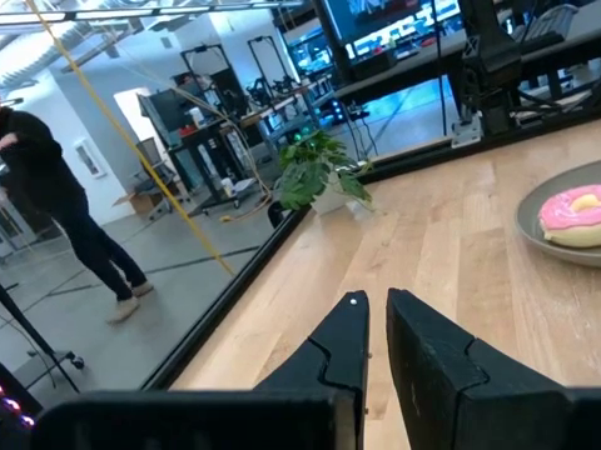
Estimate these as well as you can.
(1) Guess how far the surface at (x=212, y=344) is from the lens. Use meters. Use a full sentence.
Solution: Seen from the camera, the surface at (x=212, y=344) lies at a depth of 0.508 m.
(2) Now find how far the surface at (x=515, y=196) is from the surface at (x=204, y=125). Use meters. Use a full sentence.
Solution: The vector from the surface at (x=204, y=125) to the surface at (x=515, y=196) has a length of 4.393 m.
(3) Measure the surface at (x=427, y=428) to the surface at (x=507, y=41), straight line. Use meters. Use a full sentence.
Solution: Taking depth into account, the surface at (x=427, y=428) and the surface at (x=507, y=41) are 0.707 m apart.
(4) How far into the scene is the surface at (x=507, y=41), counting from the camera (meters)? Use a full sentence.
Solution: The surface at (x=507, y=41) lies at roughly 0.617 m from the camera.
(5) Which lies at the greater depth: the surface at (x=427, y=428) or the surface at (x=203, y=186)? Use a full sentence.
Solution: Seen from the camera, of the surface at (x=427, y=428) and the surface at (x=203, y=186) the further one is the surface at (x=203, y=186).
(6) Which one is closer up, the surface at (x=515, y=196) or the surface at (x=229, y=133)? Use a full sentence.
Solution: In this photo, of the surface at (x=515, y=196) and the surface at (x=229, y=133), the one closer to the camera is the surface at (x=515, y=196).
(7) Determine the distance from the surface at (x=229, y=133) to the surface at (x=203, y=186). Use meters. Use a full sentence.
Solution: Taking depth into account, the surface at (x=229, y=133) and the surface at (x=203, y=186) are 0.671 m apart.
